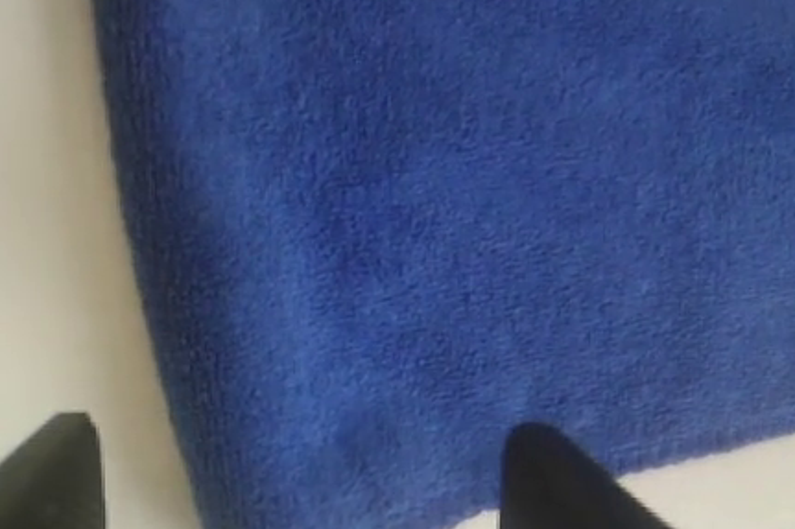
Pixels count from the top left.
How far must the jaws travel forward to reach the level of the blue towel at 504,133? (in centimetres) 6.7 centimetres.
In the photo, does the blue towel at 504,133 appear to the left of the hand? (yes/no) No.
